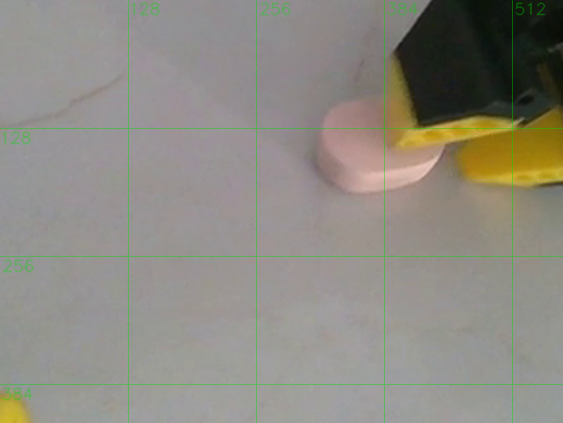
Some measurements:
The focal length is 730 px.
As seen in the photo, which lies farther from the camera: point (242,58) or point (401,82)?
I think point (242,58).
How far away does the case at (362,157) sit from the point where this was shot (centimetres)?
The case at (362,157) sits about 31 centimeters away.
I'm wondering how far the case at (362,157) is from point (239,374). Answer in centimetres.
Best guess: 10 centimeters.
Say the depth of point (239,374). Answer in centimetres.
Close to 29 centimeters.
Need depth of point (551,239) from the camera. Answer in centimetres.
I'd estimate 34 centimeters.
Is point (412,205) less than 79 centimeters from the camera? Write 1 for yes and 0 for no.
1
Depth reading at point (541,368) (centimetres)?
The camera is 31 centimeters from point (541,368).
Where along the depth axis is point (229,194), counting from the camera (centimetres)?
32 centimeters, roughly.
